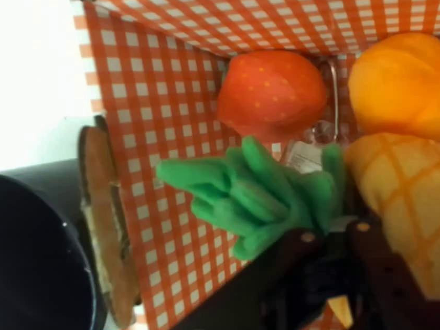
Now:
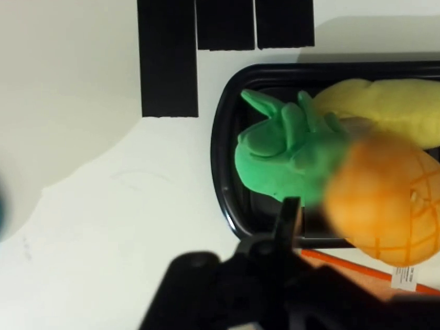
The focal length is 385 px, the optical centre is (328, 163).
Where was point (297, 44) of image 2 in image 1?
out of view
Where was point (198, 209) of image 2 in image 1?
out of view
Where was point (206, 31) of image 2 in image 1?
out of view
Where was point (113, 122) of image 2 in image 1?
out of view
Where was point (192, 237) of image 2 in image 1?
out of view
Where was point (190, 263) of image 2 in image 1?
on the gripper
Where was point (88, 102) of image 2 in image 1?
out of view
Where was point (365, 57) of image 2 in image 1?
out of view
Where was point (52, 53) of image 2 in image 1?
out of view
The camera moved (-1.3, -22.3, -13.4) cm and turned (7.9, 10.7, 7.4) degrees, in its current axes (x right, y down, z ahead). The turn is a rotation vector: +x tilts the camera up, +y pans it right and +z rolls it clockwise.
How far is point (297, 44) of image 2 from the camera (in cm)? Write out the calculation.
In image 1: out of view, so can't triangulate
Depth by eye ≈ 33.7 cm
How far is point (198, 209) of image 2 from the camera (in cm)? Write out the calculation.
In image 1: out of view, so can't triangulate
Depth by eye ≈ 35.2 cm
